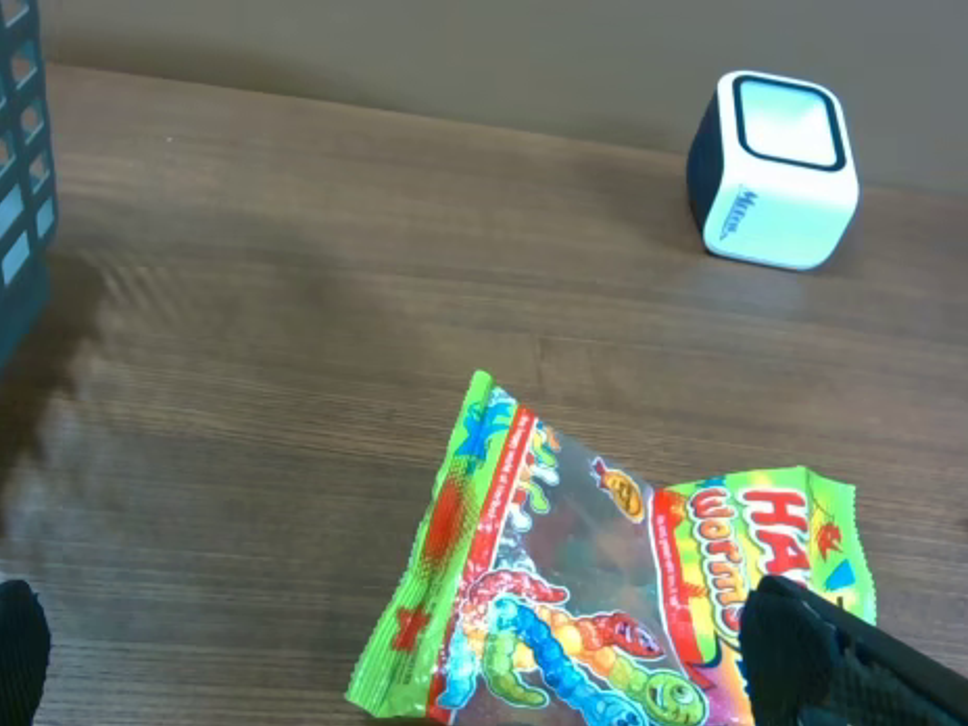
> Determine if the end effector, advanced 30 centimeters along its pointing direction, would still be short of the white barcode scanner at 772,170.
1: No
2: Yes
2: Yes
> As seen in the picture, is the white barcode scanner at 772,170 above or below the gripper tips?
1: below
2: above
2: above
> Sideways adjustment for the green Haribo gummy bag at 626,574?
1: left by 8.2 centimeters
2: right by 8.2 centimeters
2: right by 8.2 centimeters
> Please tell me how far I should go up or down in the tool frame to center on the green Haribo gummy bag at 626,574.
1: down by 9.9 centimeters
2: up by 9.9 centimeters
1: down by 9.9 centimeters
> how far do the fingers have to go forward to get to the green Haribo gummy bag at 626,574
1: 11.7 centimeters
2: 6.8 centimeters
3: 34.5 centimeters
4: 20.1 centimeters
1: 11.7 centimeters
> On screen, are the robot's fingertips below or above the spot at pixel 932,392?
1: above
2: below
2: below
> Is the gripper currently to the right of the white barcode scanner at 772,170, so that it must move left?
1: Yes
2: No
2: No
